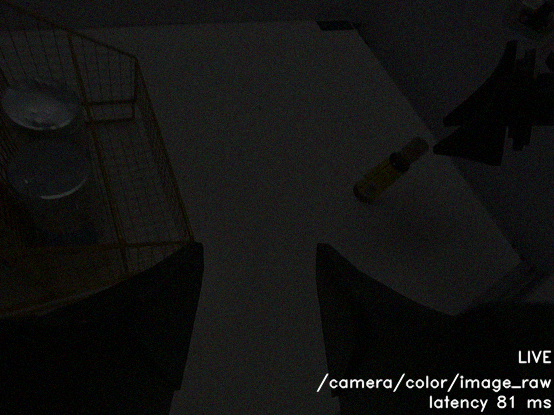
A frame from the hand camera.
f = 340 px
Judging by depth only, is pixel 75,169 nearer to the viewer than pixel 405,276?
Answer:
Yes.
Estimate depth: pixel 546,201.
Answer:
Roughly 67.6 cm.
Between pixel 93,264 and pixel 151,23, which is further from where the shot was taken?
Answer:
Pixel 151,23.
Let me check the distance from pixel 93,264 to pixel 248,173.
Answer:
Roughly 26.2 cm.
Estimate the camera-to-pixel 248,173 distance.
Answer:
Roughly 55.2 cm.
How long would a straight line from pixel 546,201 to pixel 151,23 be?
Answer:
Roughly 83.7 cm.
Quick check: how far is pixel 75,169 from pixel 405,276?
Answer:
Roughly 51.1 cm.
